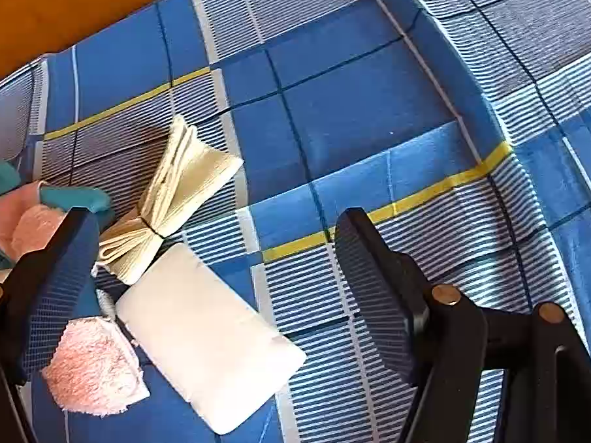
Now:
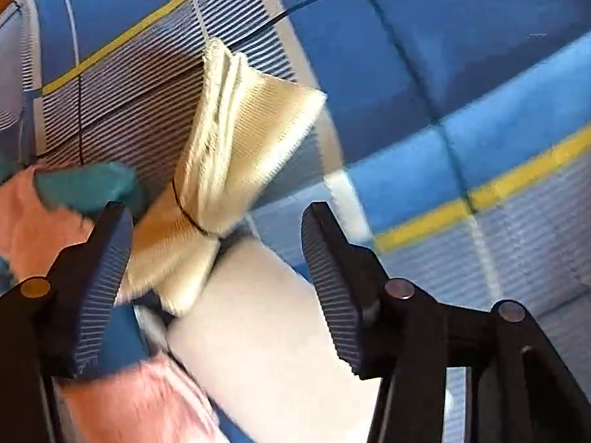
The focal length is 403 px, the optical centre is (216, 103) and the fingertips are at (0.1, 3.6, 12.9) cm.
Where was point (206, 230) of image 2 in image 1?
[155, 231]
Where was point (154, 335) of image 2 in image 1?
[106, 306]
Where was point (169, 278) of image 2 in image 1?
[125, 260]
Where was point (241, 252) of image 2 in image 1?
[175, 250]
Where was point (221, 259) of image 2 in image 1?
[161, 255]
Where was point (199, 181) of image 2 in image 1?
[155, 200]
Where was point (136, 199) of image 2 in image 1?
[108, 214]
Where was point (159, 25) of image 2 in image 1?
[142, 104]
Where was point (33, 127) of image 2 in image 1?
[32, 162]
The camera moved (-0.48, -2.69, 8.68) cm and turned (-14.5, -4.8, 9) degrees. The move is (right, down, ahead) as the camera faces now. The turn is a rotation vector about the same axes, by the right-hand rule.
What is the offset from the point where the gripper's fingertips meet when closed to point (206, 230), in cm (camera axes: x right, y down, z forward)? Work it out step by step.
Same point in image 1: (155, 231)
Lens distortion: small
Without the rotation = (155, 231) rotated by (14.5, 4.8, -9) degrees = (203, 130)
Disparity in y = 130 − 230 = -100 px
Pixels from centre = 130 − 103 = 27 px
Depth = (focal length × move down − pixels from centre × move ahead) ÷ disparity = (403 × (-2.69) − 27 × 8.68) ÷ (-100) = (-1084.07 − 234.36) ÷ (-100) = -1318.43 ÷ (-100) = 13.2 cm
Right of the camera ≈ -0.3 cm
Down from the camera ≈ 4.3 cm
From the fingertips = (right, down, depth) − fingertips = (-0.3, 4.3, 13.2) − (0.1, 3.6, 12.9) = (-0.4, 0.7, 0.3) cm
Between the fingers? yes
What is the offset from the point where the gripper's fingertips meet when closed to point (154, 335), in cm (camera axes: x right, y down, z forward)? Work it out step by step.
Same point in image 1: (106, 306)
Lens distortion: large, but it has little effect on this depth
Without the rotation = (106, 306) rotated by (14.5, 4.8, -9) degrees = (172, 199)
Disparity in y = 199 − 335 = -136 px
Pixels from centre = 199 − 103 = 96 px
Depth = (focal length × move down − pixels from centre × move ahead) ÷ disparity = (403 × (-2.69) − 96 × 8.68) ÷ (-136) = (-1084.07 − 833.28) ÷ (-136) = -1917.35 ÷ (-136) = 14.1 cm
Right of the camera ≈ -2.5 cm
Down from the camera ≈ 9.3 cm
From the fingertips = (right, down, depth) − fingertips = (-2.5, 9.3, 14.1) − (0.1, 3.6, 12.9) = (-2.6, 5.7, 1.2) cm
Between the fingers? no
